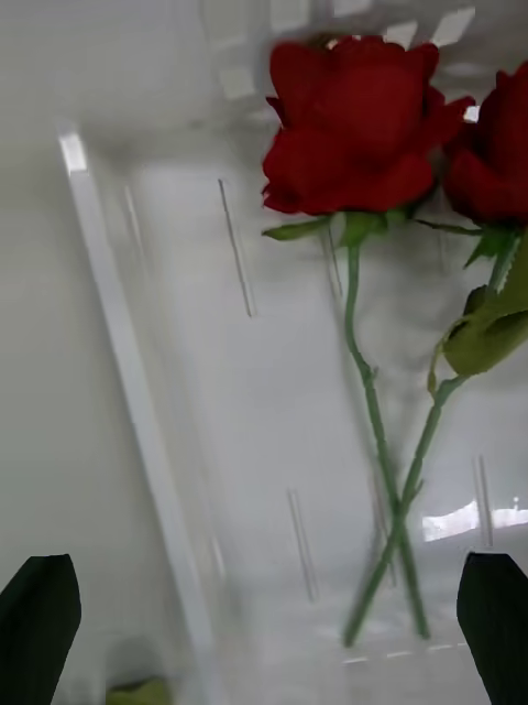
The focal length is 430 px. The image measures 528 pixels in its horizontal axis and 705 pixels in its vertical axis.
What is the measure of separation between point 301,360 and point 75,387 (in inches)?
5.35

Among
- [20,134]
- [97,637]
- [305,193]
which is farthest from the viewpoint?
[97,637]

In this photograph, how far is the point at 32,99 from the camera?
0.23 meters

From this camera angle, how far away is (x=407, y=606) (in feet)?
0.84

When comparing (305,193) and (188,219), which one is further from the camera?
(188,219)

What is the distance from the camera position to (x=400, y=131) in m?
0.16

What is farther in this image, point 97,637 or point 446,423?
point 97,637

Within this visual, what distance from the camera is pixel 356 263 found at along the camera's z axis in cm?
22.9

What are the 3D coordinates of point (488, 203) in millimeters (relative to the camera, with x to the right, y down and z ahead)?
(96, -63, 178)

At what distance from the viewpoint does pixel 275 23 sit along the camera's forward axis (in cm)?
16.2

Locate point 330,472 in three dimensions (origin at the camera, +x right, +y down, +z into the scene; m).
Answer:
(0.041, 0.068, 0.249)

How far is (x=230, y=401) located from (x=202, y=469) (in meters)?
0.04

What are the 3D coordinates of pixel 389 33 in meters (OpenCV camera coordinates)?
(0.055, -0.135, 0.180)

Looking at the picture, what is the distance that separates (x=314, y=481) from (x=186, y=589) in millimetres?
90

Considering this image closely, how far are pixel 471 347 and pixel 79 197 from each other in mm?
193

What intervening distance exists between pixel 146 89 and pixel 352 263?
0.479 ft

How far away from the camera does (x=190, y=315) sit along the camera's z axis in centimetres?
24.2

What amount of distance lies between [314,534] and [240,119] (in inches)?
9.23

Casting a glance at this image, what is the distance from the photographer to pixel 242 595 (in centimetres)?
26.5

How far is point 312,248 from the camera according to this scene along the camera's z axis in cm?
23.1

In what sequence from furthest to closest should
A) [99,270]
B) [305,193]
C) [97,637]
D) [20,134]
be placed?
[97,637], [20,134], [99,270], [305,193]

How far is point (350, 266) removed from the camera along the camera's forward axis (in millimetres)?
231

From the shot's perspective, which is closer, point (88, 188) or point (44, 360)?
point (88, 188)
